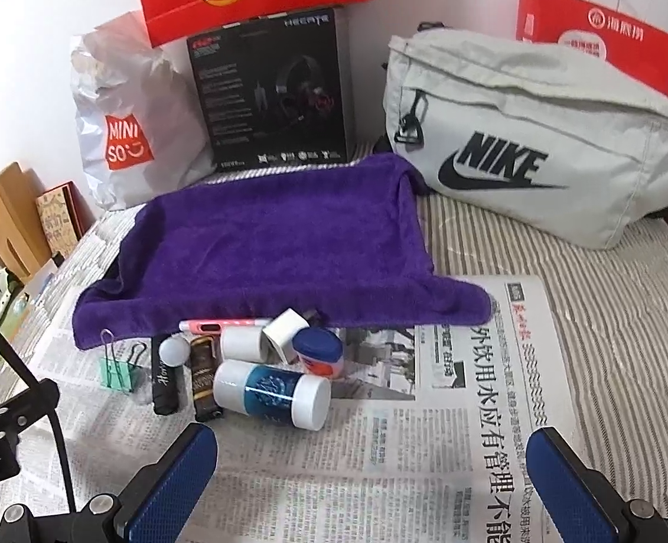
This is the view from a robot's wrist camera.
what depth is the grey Nike waist bag @ (536,146) at

30.8 cm

Can you tell how far the spot at pixel (533,373) is from the camera?

22.8 cm

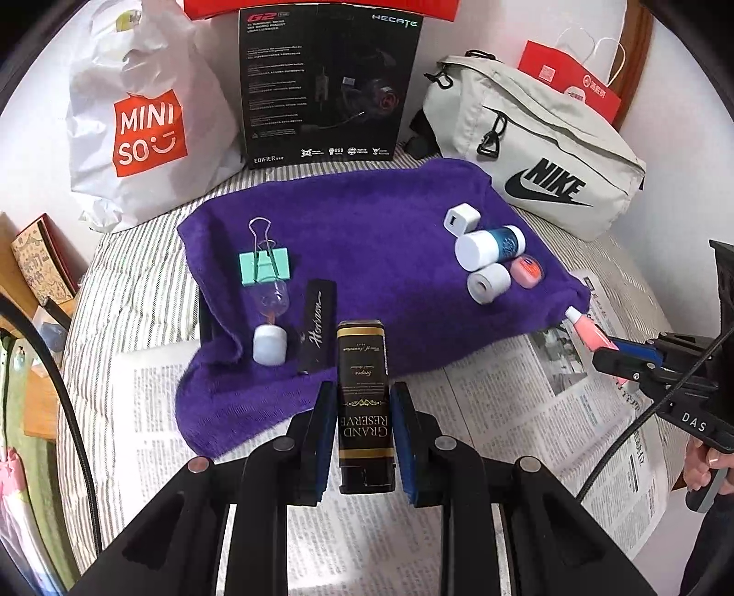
what depth is the blue-and-white bottle @ (489,245) at

23.6 cm

Can you tell how far the grey Nike bag @ (537,147) is from the camera?

26.6 cm

